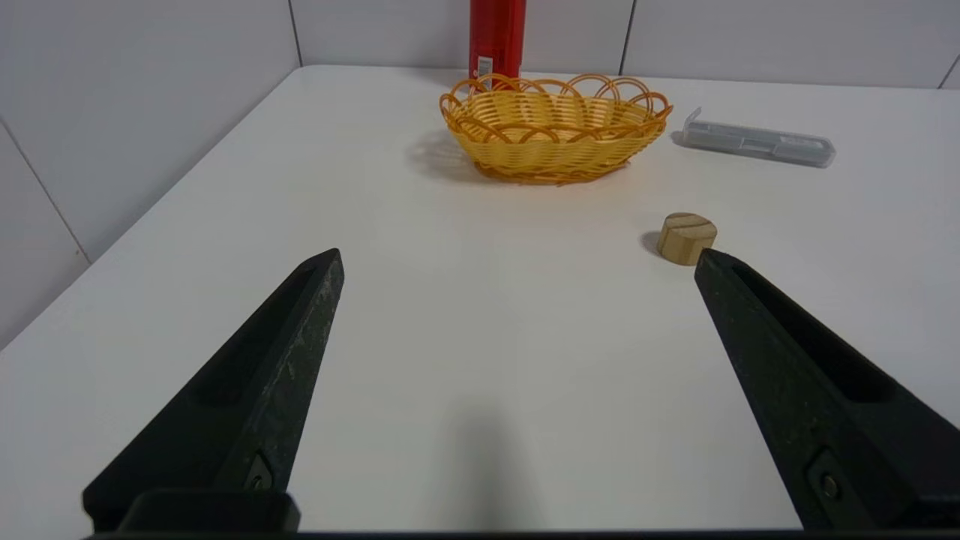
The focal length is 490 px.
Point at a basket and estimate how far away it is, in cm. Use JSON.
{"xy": [601, 132], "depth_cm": 35.3}
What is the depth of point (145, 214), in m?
0.34
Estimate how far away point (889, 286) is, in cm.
29.4
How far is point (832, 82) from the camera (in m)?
0.59
